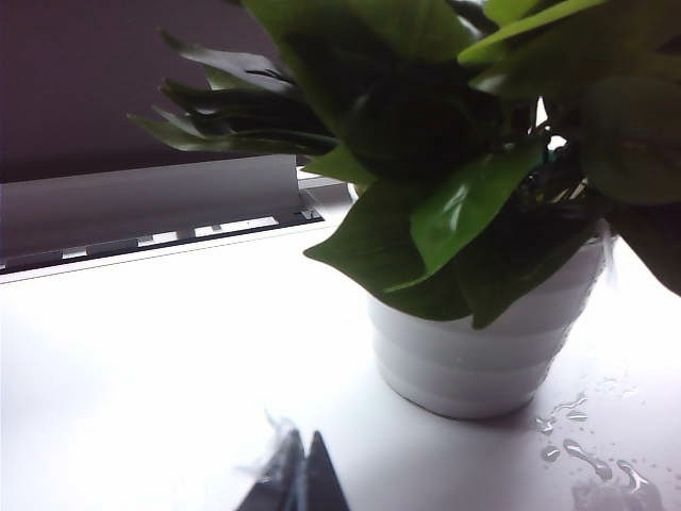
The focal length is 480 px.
**how much to nudge the hand left or right for the pot seen at (x=460, y=372)
No need to be exact.**
right: 71 mm

**How far forward, along the gripper's axis, is the pot seen at (x=460, y=372) from the tips of the jaws? No need to be exact.**
146 mm

